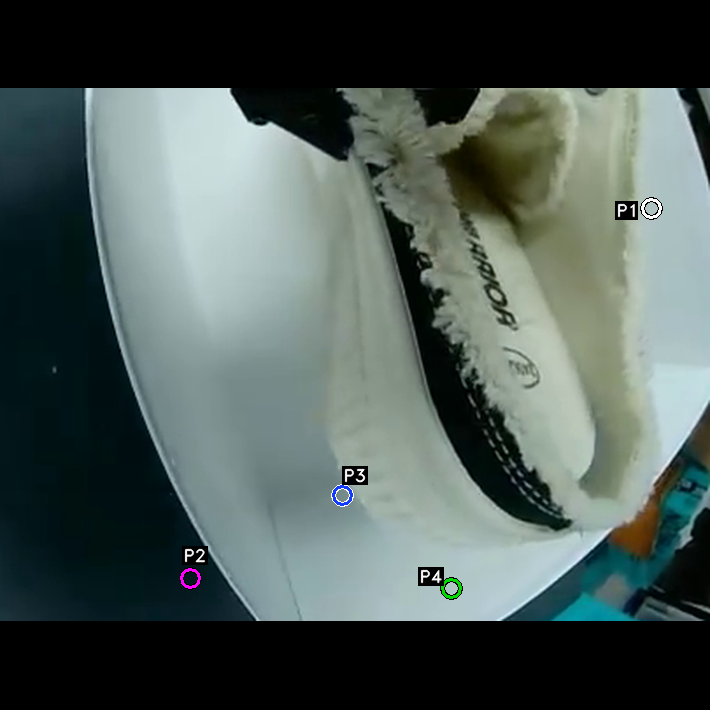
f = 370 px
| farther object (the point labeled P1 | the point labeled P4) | the point labeled P1 |
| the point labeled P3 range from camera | 21.6 cm |
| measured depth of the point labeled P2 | 20.9 cm |
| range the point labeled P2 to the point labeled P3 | 13.0 cm |
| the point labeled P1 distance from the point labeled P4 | 25.6 cm |
